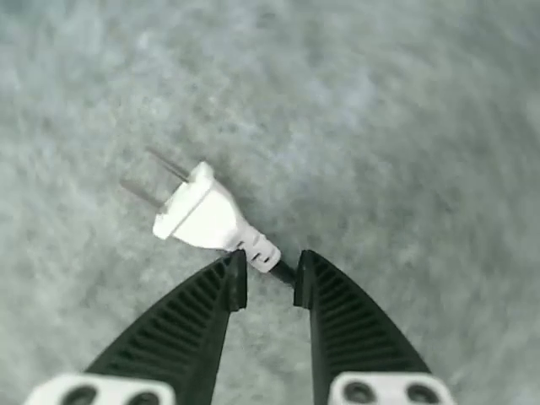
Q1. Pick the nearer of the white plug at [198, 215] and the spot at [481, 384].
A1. The white plug at [198, 215].

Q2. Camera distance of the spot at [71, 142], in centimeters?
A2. 11.8 centimeters.

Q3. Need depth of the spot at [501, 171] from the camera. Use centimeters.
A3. 13.4 centimeters.

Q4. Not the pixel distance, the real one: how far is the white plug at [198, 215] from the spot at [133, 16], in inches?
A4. 2.4 inches.

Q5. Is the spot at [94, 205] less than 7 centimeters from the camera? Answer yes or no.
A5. No.

